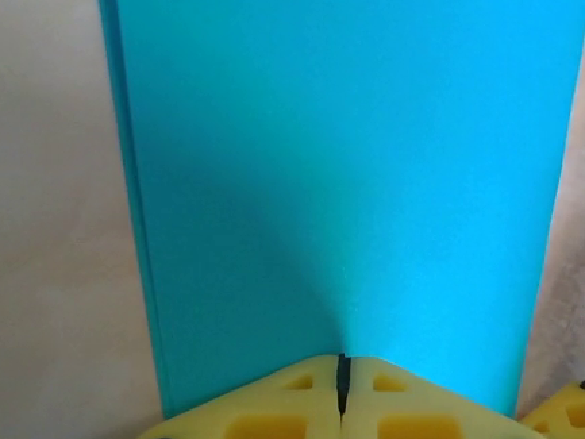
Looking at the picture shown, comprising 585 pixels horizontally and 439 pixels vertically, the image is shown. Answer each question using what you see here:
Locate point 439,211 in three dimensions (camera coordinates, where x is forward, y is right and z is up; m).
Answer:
(0.087, 0.024, 0.001)

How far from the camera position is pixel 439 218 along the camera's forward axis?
0.287 ft

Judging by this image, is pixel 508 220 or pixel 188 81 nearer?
pixel 188 81

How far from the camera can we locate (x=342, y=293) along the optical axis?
80 millimetres

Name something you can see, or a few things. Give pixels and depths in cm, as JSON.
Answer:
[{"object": "paper", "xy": [345, 131], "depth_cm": 6.8}]

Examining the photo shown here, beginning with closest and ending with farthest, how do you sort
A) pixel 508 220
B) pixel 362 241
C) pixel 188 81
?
pixel 188 81
pixel 362 241
pixel 508 220

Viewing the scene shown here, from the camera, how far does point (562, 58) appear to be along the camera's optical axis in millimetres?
92

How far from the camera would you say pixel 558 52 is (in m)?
0.090

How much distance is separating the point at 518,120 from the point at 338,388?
0.179ft

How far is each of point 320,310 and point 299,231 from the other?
1.5cm

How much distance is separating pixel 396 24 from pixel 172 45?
1.22 inches

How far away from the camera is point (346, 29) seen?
0.062 m

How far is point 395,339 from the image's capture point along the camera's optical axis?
93mm

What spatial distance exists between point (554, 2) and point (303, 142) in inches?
2.14

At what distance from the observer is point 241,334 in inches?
2.76

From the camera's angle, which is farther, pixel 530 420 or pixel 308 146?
pixel 530 420

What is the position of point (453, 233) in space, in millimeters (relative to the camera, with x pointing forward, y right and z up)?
(91, 28, -2)

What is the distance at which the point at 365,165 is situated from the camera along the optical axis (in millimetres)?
73
